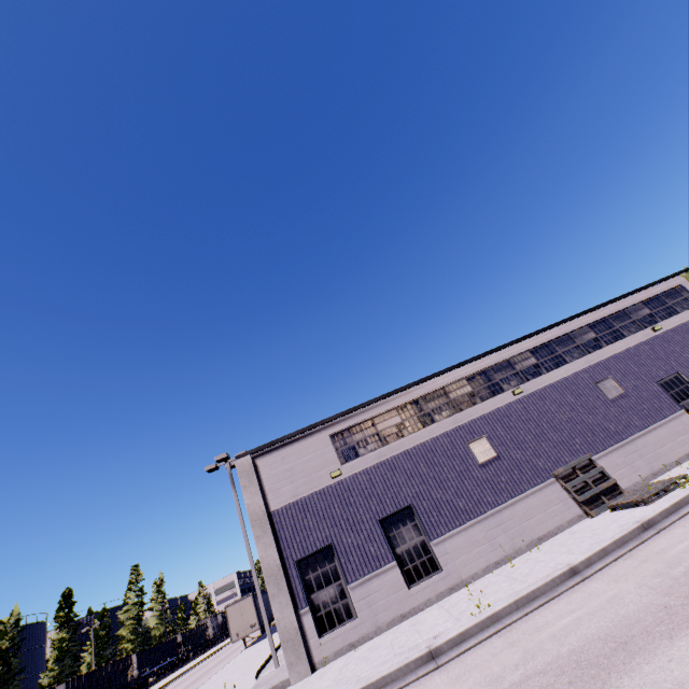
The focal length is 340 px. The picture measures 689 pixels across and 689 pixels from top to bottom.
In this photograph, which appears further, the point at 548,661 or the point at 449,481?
the point at 449,481

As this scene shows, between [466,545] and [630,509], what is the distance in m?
5.63

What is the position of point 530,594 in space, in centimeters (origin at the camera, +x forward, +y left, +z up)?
(872, -470, -633)

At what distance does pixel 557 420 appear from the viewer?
51.9 feet

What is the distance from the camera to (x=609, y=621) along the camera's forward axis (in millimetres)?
6137

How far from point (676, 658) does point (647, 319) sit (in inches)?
774

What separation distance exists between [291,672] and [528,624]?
8.22 meters

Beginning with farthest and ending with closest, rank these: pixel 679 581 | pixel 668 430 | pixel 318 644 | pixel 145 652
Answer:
1. pixel 145 652
2. pixel 668 430
3. pixel 318 644
4. pixel 679 581

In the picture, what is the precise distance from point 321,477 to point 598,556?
9.49 metres

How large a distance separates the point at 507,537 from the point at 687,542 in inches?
258

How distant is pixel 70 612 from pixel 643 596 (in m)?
86.5

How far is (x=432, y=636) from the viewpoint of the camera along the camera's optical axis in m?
8.98

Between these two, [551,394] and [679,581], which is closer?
[679,581]

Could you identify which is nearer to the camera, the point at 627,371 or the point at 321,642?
the point at 321,642

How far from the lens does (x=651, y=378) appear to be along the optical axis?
55.2ft

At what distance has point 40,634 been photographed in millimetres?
50531

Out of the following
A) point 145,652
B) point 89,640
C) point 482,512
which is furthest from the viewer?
point 89,640

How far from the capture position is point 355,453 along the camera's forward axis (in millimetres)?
15320

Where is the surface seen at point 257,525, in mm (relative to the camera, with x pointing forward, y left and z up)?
(13578, 3416, -7150)

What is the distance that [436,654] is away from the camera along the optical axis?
26.8ft

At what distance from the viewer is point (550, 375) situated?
1702cm

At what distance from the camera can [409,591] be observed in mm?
12531

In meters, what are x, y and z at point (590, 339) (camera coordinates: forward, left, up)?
(18.23, -13.02, 0.26)
